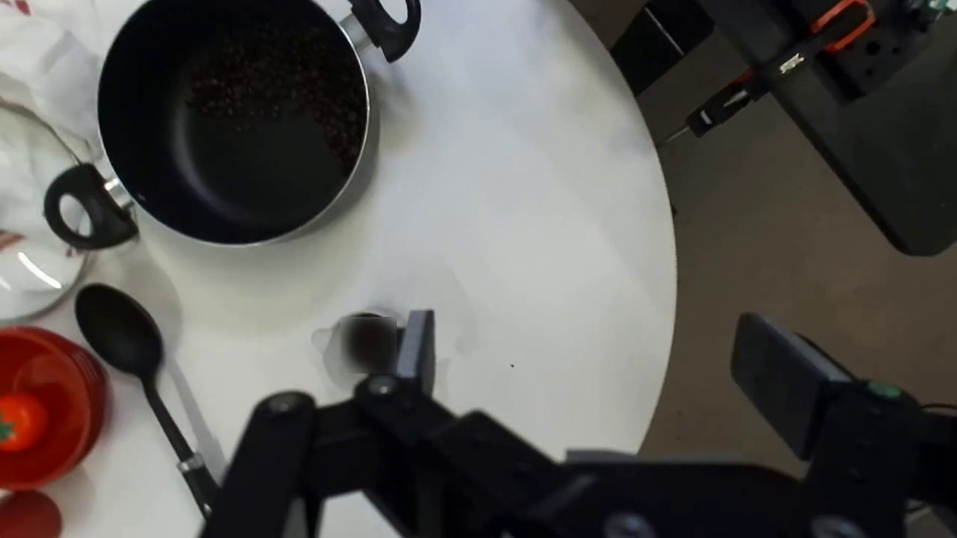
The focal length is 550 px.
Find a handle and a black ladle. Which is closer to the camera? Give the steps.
Handle: pixel (78, 184), depth: about 49.6 cm
Black ladle: pixel (117, 326), depth: about 56.4 cm
Depths: 49.6 < 56.4
Answer: handle
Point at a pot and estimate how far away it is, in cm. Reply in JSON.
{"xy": [234, 101], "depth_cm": 58.8}
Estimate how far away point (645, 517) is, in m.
0.076
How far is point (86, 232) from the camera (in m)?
0.528
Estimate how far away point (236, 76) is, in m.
0.585
